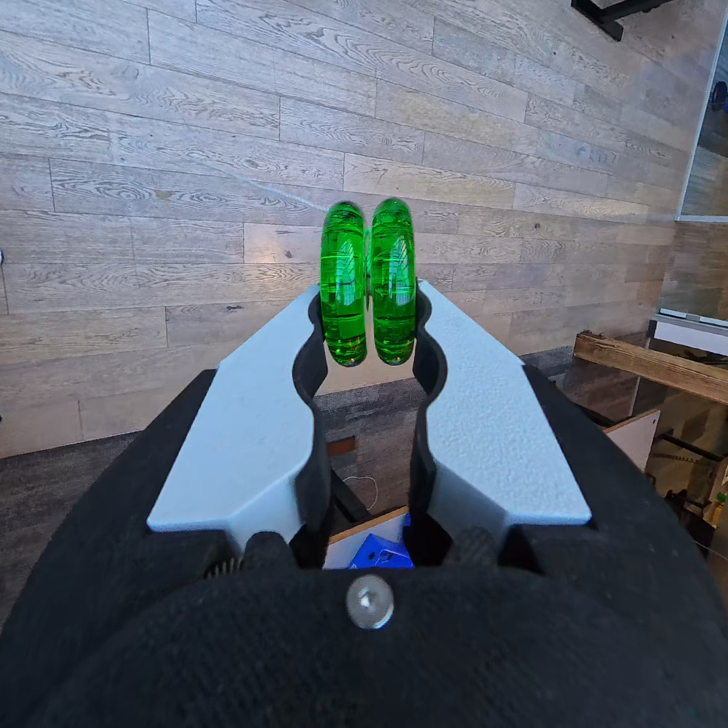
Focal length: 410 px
Operator: Between the surface at x=489, y=54 and the surface at x=152, y=244, what's closest to the camera?
Robot: the surface at x=152, y=244
Operator: Give the depth of the surface at x=528, y=295 relative to the camera. Report lengths in meters.
Robot: 2.74 metres
Operator: quick q: the surface at x=522, y=99 under 4 metres from the cam? Write 1 for yes and 0 for no.
Robot: 1
Operator: Guess how far the surface at x=189, y=196 is from the lens. Report lengths in meters.
Robot: 1.47 metres
